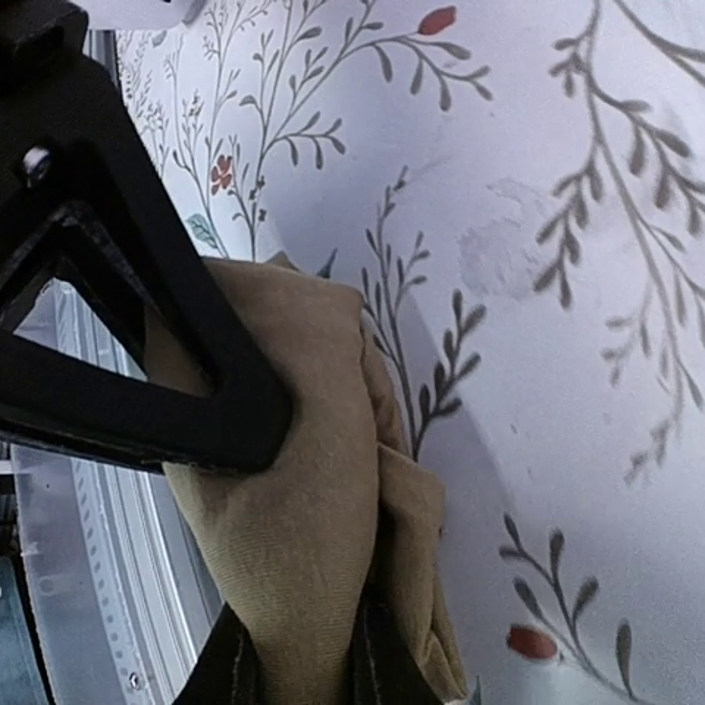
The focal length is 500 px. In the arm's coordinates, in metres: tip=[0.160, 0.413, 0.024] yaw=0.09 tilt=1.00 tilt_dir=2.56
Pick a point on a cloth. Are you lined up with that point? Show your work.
Cloth: pixel (312, 500)
Spot straight below the gripper: (371, 582)
Offset right in the picture ≈ 0.015 m (as if seen from straight overhead; perspective puts the point's pixel left of the landing spot)
Offset up in the picture ≈ 0.026 m
Picture right, in the arm's axes = (cos(yaw), sin(yaw)) = (cos(0.09), sin(0.09)) = (0.996, 0.090)
Picture up, in the arm's axes = (-sin(yaw), cos(yaw)) = (-0.090, 0.996)
Move = offset right * picture right + offset up * picture up = 0.015 * (0.996, 0.090) + 0.026 * (-0.090, 0.996) = (0.013, 0.027) m
New position = tip + move = (0.160, 0.413) + (0.013, 0.027) = (0.173, 0.440) m
Distance to move = sqrt(0.013^2 + 0.027^2) = 0.030 m
Lined up (within 0.02 m)? 0.030 >= 0.02, so no
